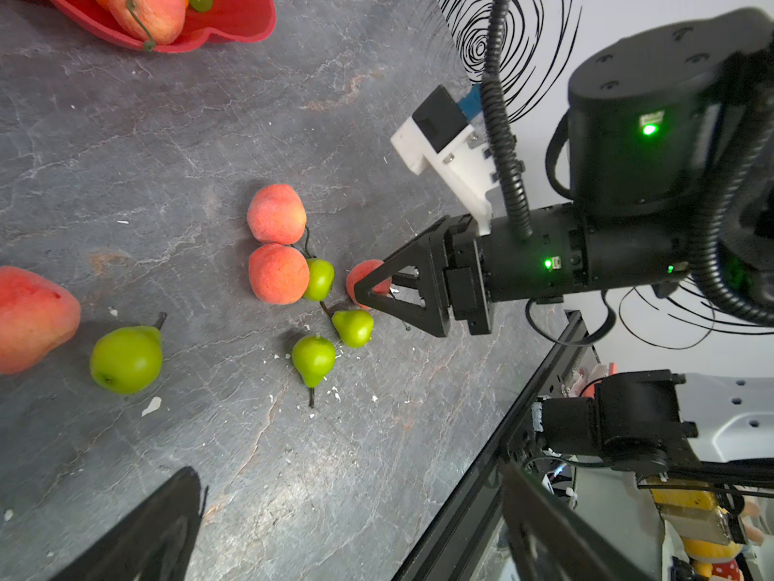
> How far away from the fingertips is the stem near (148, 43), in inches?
About 9.0 inches from the stem near (148, 43).
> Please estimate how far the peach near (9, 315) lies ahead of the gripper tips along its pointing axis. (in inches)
Close to 2.2 inches.
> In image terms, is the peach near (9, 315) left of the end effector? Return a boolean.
true
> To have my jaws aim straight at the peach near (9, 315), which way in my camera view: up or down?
Nudge it up.
